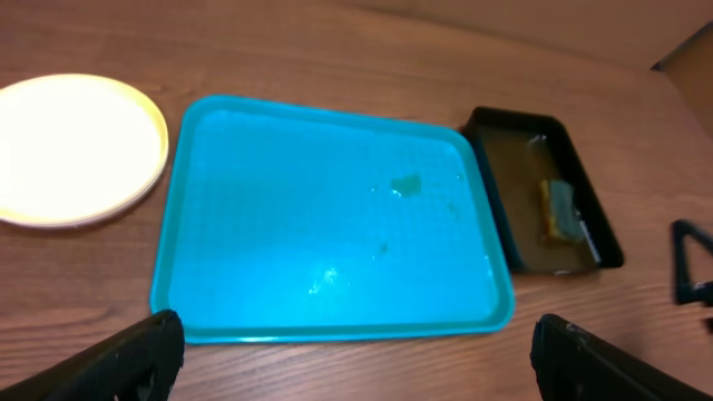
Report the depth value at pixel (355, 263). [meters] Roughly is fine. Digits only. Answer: 0.42
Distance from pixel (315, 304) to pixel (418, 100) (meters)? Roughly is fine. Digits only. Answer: 0.37
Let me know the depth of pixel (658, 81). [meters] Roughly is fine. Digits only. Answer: 0.90
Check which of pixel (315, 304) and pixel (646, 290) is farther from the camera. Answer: pixel (646, 290)
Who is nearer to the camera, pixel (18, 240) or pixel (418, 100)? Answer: pixel (18, 240)
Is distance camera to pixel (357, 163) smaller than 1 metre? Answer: yes
